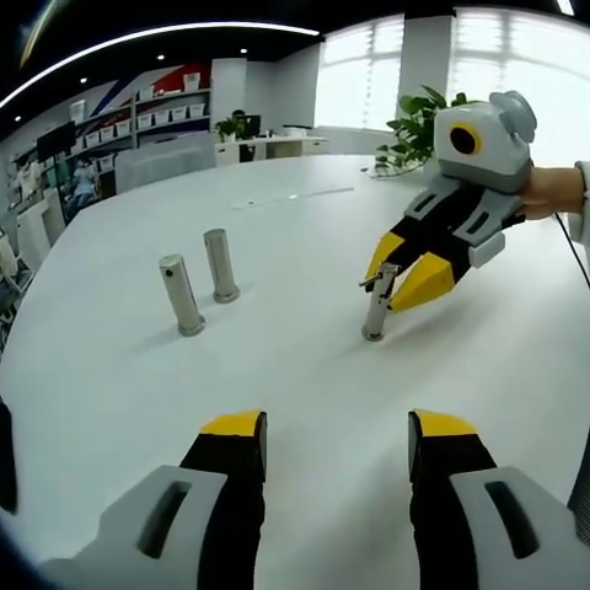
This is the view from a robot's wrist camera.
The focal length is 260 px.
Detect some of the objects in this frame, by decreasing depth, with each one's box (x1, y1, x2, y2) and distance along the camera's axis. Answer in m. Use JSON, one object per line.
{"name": "white desk", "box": [215, 135, 329, 166], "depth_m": 3.027}
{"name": "white storage bin", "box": [171, 106, 188, 122], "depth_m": 2.974}
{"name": "white storage bin", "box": [152, 109, 170, 125], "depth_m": 2.800}
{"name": "black computer monitor", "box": [243, 114, 262, 139], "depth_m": 2.737}
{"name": "green potted plant", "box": [215, 116, 245, 141], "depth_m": 2.392}
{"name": "green potted plant", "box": [375, 85, 477, 176], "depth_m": 0.679}

